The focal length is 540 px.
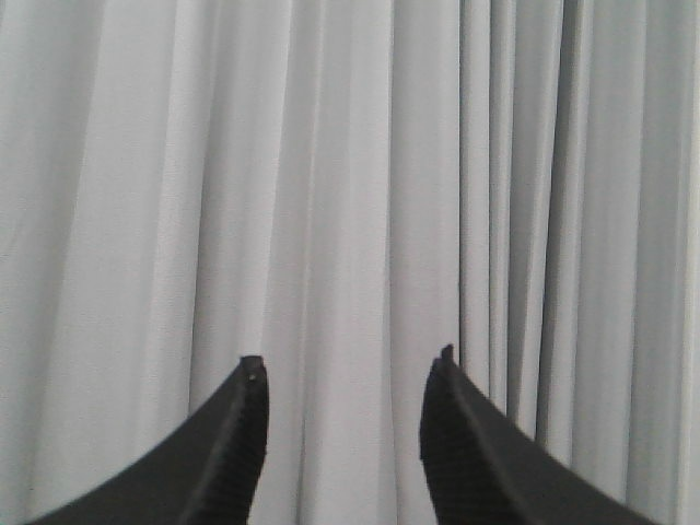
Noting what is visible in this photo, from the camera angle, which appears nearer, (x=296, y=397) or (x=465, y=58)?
(x=296, y=397)

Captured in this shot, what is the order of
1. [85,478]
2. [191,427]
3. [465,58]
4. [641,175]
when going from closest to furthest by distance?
[191,427] → [85,478] → [465,58] → [641,175]

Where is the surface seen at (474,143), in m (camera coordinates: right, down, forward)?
(0.171, -0.134, 0.746)

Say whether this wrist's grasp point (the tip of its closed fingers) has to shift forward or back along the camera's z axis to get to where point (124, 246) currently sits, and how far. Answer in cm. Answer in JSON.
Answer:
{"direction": "forward", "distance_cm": 51.1}

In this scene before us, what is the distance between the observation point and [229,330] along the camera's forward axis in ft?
2.157

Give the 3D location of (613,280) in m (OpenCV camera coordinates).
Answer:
(0.415, 0.063, 0.860)

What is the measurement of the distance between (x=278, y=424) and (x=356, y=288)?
19.1cm

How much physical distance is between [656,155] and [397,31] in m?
0.493

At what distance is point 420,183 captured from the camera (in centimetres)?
73.9

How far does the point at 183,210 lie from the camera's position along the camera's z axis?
0.616 meters

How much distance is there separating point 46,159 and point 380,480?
21.65 inches

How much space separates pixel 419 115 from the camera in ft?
2.445

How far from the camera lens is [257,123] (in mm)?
681

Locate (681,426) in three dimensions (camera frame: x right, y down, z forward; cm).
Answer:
(55.2, 30.9, 90.6)

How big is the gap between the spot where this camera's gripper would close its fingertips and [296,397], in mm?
598

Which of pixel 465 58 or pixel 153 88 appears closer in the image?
pixel 153 88

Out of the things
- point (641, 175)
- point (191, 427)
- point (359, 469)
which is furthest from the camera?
point (641, 175)

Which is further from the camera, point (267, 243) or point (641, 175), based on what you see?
point (641, 175)

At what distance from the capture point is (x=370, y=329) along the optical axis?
69.2 centimetres

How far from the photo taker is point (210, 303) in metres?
0.660

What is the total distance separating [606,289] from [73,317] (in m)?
0.759

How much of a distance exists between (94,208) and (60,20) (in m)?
0.219

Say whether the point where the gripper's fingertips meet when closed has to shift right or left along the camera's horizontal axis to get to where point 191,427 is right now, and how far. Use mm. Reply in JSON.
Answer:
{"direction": "left", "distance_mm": 24}

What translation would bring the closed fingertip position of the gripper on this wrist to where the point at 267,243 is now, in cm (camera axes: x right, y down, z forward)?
(-10.1, -3.0, 54.0)

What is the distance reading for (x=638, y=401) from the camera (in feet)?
2.928

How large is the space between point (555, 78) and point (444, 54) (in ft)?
0.595

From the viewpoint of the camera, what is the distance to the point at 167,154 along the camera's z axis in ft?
2.037
